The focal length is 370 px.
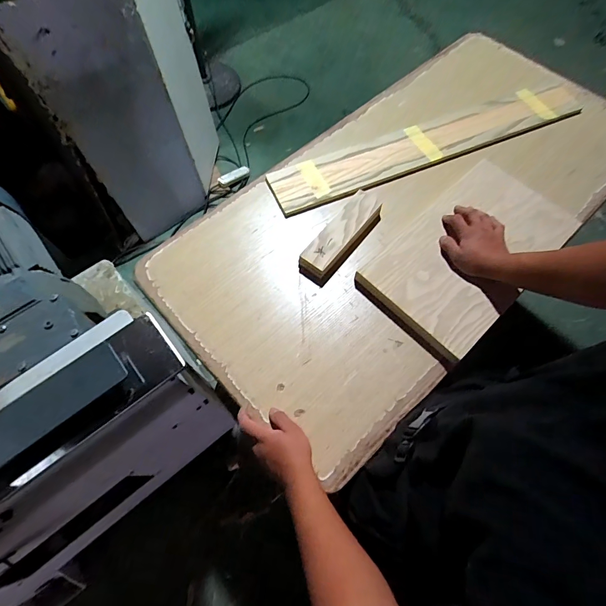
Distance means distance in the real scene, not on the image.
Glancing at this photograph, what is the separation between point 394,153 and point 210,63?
1.844 m

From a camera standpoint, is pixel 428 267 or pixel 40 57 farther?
pixel 40 57

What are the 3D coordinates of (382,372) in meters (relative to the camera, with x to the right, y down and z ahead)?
(0.146, 0.128, 0.680)

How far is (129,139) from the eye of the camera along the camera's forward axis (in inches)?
57.54

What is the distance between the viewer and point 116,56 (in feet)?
3.882

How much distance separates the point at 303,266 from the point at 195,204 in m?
1.312

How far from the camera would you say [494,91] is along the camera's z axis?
3.274 feet

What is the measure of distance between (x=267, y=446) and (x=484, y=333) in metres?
0.427

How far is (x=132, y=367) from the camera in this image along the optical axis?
0.666m

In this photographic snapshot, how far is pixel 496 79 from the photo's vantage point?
1.021 meters

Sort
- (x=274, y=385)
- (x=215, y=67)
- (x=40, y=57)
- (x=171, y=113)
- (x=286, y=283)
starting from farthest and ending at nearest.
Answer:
(x=215, y=67), (x=171, y=113), (x=40, y=57), (x=286, y=283), (x=274, y=385)

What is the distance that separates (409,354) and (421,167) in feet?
1.485

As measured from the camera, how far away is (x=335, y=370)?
0.686 metres

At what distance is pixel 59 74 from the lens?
1.132 m

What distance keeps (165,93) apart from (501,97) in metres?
1.159

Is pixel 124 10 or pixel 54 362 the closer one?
pixel 54 362

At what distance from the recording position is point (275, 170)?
2.880ft

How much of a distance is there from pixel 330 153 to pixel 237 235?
305 mm

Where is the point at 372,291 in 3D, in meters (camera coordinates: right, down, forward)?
(0.136, -0.022, 0.720)

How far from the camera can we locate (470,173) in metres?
0.826

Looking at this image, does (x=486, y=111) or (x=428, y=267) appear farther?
(x=486, y=111)

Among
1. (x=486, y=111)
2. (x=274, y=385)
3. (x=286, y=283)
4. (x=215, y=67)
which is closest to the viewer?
(x=274, y=385)

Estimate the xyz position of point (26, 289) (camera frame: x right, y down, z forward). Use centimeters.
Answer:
(-55.3, -2.6, 73.9)
